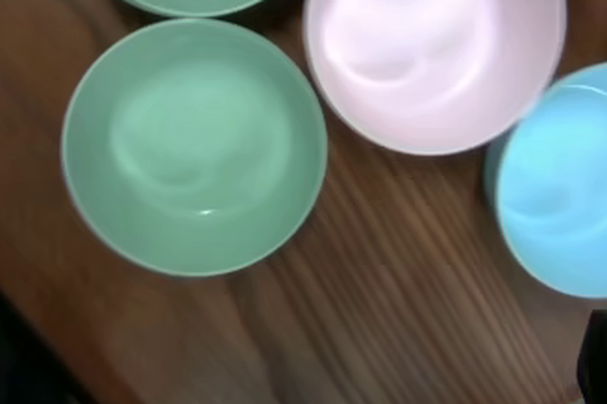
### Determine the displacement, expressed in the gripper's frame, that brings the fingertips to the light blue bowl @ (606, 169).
17.6 cm right, 10.0 cm down and 22.4 cm forward

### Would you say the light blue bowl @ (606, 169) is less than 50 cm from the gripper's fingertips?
yes

